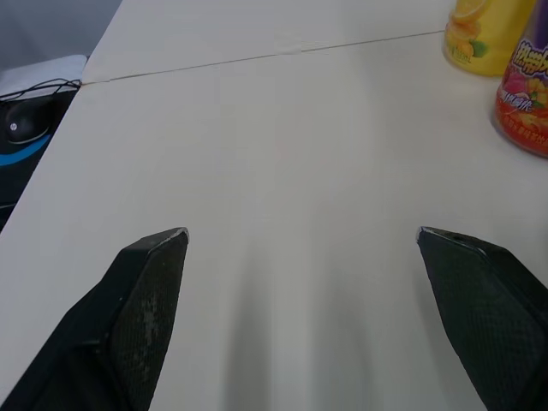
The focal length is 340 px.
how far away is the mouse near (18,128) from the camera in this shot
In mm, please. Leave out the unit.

574

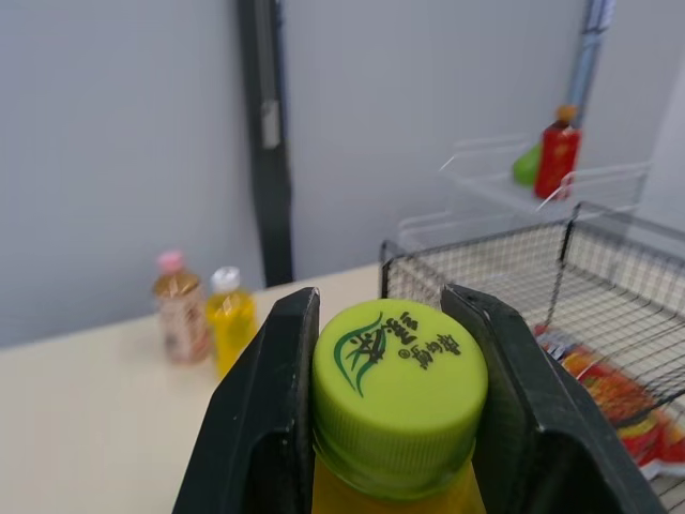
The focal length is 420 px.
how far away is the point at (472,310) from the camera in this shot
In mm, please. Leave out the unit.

83

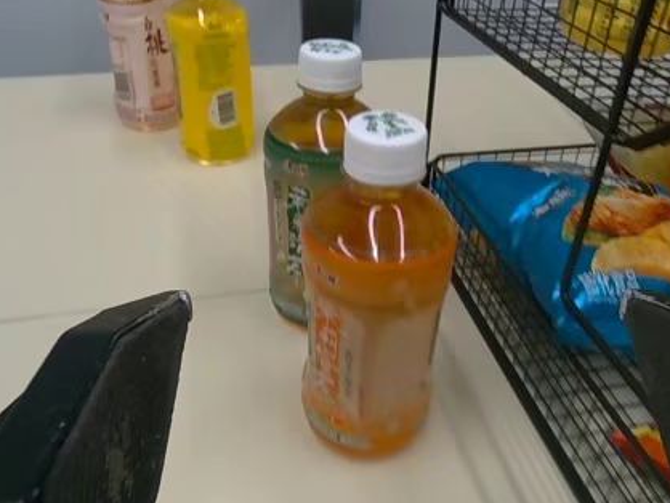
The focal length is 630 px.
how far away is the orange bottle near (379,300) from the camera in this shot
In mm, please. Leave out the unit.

229

